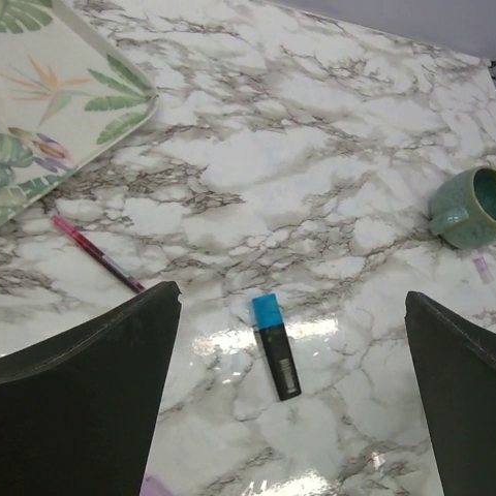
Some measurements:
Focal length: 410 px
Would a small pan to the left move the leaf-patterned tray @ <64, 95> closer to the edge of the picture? No.
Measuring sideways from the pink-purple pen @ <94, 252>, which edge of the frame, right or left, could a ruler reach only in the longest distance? Right.
